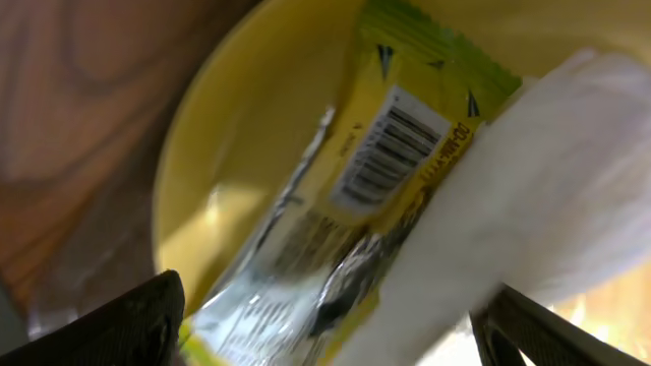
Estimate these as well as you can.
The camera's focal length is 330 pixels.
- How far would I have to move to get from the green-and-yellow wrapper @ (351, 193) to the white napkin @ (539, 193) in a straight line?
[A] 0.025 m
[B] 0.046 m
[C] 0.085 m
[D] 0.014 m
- [B] 0.046 m
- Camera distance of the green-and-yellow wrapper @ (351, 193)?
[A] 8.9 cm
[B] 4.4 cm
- [A] 8.9 cm
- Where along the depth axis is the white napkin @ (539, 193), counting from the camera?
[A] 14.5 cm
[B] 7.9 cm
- [B] 7.9 cm
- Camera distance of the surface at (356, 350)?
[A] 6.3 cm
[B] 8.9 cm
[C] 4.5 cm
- [B] 8.9 cm
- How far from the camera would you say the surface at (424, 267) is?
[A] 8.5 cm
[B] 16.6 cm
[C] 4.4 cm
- [A] 8.5 cm
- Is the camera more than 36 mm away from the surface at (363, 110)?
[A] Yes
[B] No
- [A] Yes
